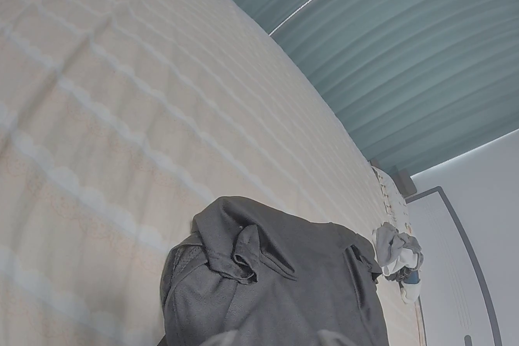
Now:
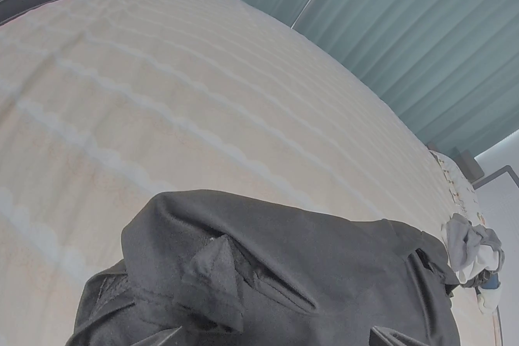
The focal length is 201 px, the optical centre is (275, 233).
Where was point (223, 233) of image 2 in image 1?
[254, 223]
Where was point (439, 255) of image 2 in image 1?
[368, 252]
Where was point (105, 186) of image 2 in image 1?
[165, 182]
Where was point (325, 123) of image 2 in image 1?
[295, 144]
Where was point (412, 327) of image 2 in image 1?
[347, 298]
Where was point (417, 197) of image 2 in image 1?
[355, 207]
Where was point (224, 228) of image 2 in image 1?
[254, 220]
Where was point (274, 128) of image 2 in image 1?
[263, 149]
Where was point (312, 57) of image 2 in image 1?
[287, 74]
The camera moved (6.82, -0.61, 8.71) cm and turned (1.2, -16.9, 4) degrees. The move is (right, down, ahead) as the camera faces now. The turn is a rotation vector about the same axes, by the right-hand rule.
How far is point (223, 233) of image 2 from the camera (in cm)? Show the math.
Same point in image 1: (254, 223)
Lens distortion: small
With the camera's turn undone = (254, 223) rotated by (-1.2, 16.9, -4) degrees = (313, 227)
Shift in x = 313 - 223 = 90 px
Pixels from centre = 313 - 275 = 38 px
Depth = (focal length * move right - pixels from centre * move ahead) / shift = (201 * 6.82 - 38 * 8.71) / 90 = (1370.82 - 330.98) / 90 = 1039.84 / 90 = 11.6 cm
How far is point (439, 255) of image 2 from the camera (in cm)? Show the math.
Same point in image 1: (368, 252)
Lens distortion: too large to triangulate
Depth by eye: about 29.7 cm
